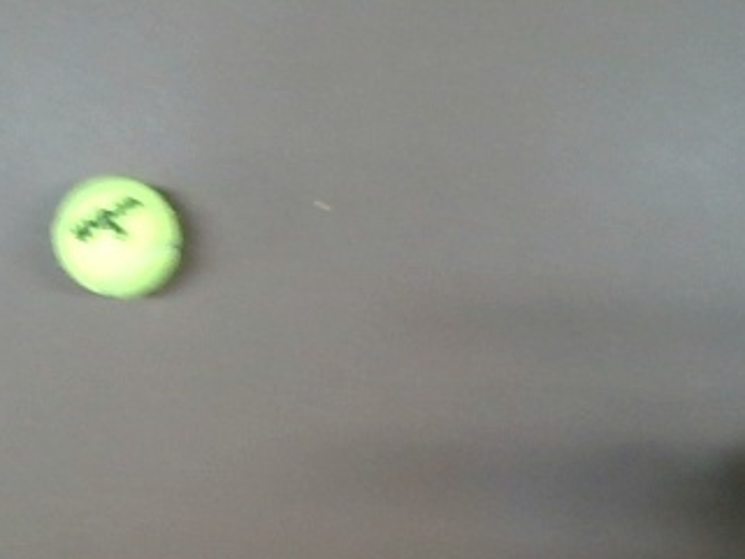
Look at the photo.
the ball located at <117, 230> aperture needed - 7.4 cm
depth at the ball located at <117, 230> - 49.9 cm
